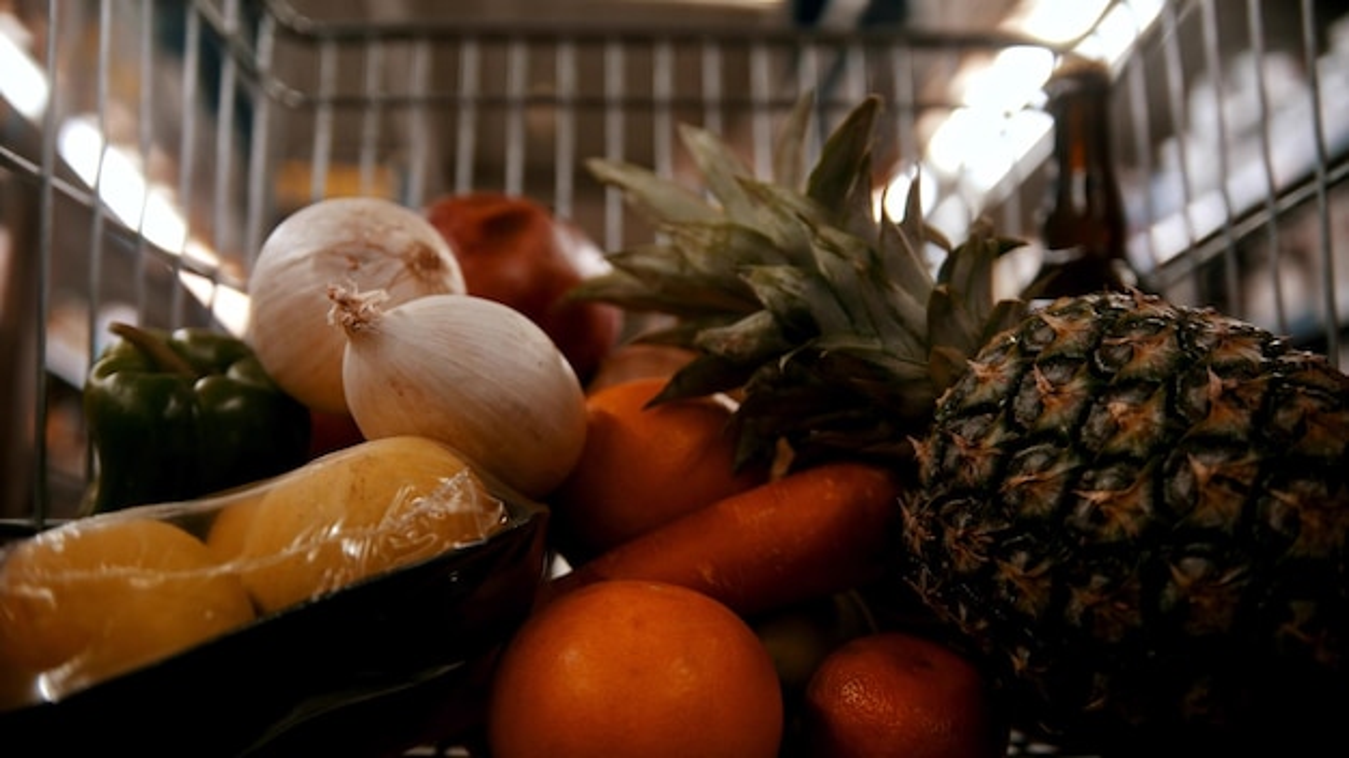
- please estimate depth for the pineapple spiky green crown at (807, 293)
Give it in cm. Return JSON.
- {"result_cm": 45.3}
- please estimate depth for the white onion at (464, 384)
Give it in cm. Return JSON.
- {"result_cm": 40.2}
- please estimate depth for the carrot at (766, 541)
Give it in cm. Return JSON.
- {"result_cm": 43.6}
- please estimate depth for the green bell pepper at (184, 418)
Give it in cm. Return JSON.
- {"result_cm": 46.3}
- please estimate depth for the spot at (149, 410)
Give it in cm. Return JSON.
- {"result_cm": 45.9}
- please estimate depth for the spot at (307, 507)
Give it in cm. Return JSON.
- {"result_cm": 34.2}
